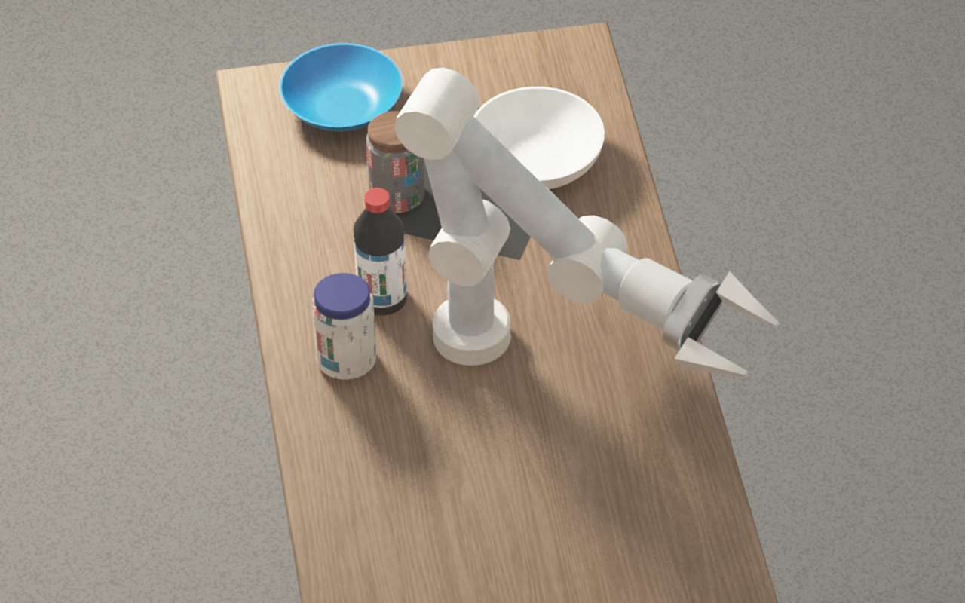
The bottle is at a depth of 3.8 m.
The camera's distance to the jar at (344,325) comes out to 3.8 m.
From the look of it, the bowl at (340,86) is 4.2 m from the camera.
